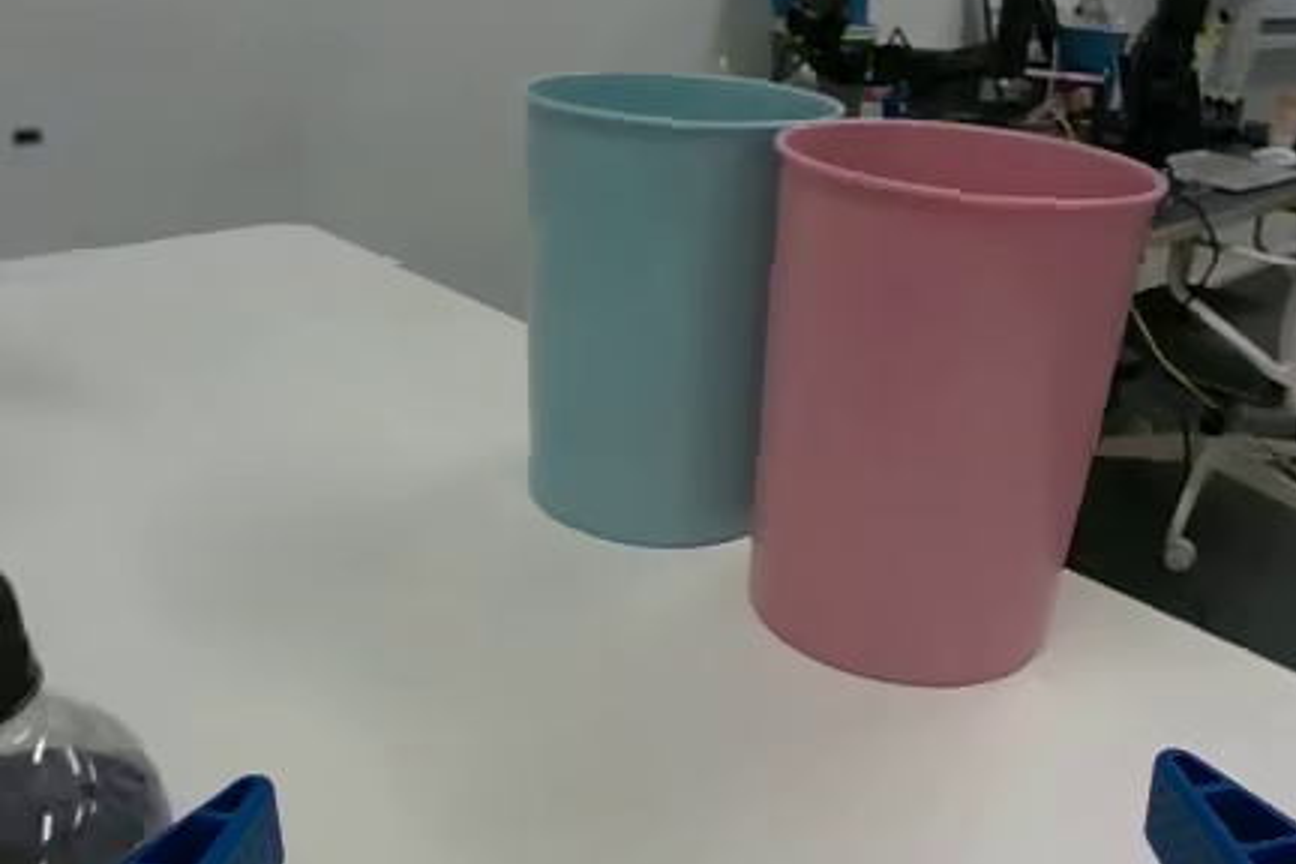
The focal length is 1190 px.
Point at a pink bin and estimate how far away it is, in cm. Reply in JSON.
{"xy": [943, 352], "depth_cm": 45.6}
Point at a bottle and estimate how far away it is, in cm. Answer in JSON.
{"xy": [73, 793], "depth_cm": 23.2}
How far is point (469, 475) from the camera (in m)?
0.68
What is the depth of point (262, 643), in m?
0.52
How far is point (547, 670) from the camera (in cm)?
51.7
